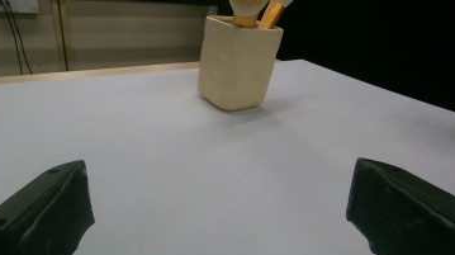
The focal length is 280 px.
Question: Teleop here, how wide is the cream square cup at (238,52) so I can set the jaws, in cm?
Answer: 9.5 centimetres

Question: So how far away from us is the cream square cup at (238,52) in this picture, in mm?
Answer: 329 millimetres

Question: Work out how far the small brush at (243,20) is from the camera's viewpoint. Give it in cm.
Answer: 31.3 centimetres

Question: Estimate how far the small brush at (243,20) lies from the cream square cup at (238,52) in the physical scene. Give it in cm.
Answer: 3.5 centimetres

